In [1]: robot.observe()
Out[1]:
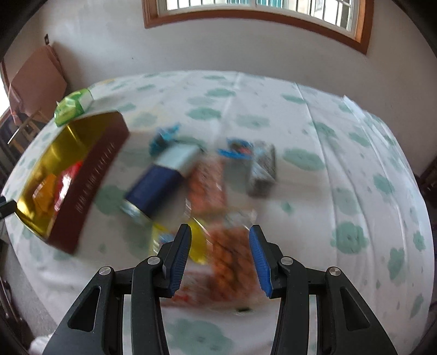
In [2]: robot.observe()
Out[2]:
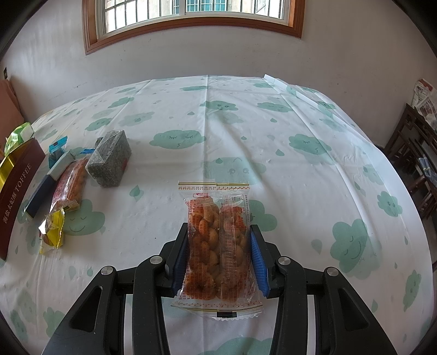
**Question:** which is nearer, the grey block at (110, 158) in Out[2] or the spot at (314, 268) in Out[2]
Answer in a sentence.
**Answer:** Depth-wise, of the grey block at (110, 158) in Out[2] and the spot at (314, 268) in Out[2], the nearer is the spot at (314, 268) in Out[2].

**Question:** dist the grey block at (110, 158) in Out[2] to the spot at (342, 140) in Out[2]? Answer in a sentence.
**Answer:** The distance from the grey block at (110, 158) in Out[2] to the spot at (342, 140) in Out[2] is 34.6 cm.

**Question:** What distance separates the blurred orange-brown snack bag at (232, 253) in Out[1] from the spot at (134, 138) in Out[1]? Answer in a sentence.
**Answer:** A straight line from the blurred orange-brown snack bag at (232, 253) in Out[1] to the spot at (134, 138) in Out[1] would be 24.7 cm long.

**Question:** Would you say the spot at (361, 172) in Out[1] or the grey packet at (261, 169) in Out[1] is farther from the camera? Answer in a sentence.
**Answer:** Of the pair the spot at (361, 172) in Out[1] and the grey packet at (261, 169) in Out[1], the one farther out is the spot at (361, 172) in Out[1].

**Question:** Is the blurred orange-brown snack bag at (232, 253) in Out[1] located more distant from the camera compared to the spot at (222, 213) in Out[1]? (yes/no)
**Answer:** no

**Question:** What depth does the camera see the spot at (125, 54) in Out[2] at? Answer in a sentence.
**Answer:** The camera sees the spot at (125, 54) in Out[2] at a depth of 76.6 cm.

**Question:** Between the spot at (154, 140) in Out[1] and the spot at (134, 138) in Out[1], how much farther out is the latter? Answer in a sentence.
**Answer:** The spot at (134, 138) in Out[1] is more remote from the camera than the spot at (154, 140) in Out[1] by 4.5 cm.

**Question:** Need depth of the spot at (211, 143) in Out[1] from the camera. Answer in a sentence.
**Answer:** In camera coordinates, the spot at (211, 143) in Out[1] has a depth of 24.5 cm.

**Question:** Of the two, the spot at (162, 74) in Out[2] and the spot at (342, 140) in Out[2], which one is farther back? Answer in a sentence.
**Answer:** Between the spot at (342, 140) in Out[2] and the spot at (162, 74) in Out[2], the one that lies farther from the camera is the spot at (162, 74) in Out[2].

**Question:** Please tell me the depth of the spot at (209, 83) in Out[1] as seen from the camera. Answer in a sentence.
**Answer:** Seen from the camera, the spot at (209, 83) in Out[1] lies at a depth of 38.4 cm.

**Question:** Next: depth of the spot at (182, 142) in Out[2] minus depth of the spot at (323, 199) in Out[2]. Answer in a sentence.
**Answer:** Seen from the camera, the spot at (182, 142) in Out[2] lies further off than the spot at (323, 199) in Out[2] by about 5.1 cm.

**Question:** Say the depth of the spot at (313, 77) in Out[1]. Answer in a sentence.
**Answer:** The camera is separated from the spot at (313, 77) in Out[1] by 80.8 cm.

